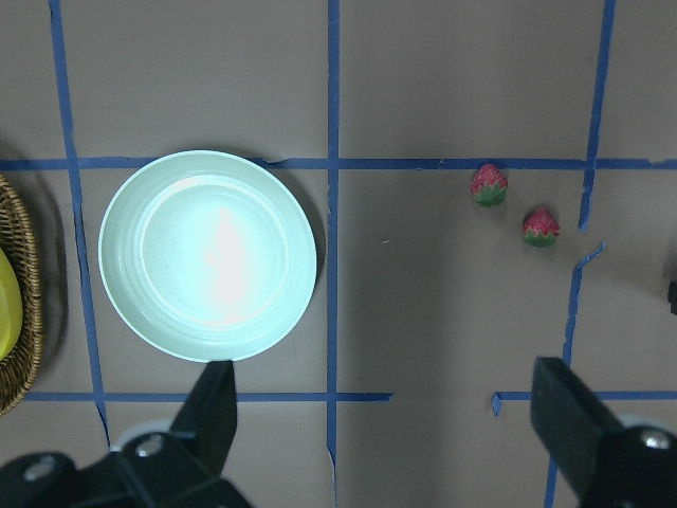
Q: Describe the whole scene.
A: A camera looks down on a grey surface marked into sections with blue tape. A pale round plate sits on the left, two small strawberries are on the right, and part of a woven basket with something yellow in it shows at the left edge. Dark gripper fingers are visible along the bottom.
Q: What is the distance between the camera and the pale mint-green plate at 208,254? Answer in a sentence.
A: The range from the camera to the pale mint-green plate at 208,254 is 0.46 m.
Q: How do the surface at 601,379 and the surface at 610,48 compare, which is closer to the camera? Answer in a sentence.
A: Weighing the surface at 601,379 against the surface at 610,48 for camera distance, the nearer is the surface at 610,48.
Q: Camera distance of the surface at 656,363? Answer in a sentence.
A: The z-distance from the camera to the surface at 656,363 is 0.50 m.
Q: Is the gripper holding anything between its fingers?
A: No, the gripper's fingers are open and empty.
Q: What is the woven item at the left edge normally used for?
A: A basket like that is normally used for holding or carrying things, such as fruit.
Q: How far away does the surface at 217,312 sit from the point where this was shot? Answer in a sentence.
A: The surface at 217,312 lies at roughly 0.47 m from the camera.
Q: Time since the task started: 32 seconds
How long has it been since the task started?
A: 32 seconds
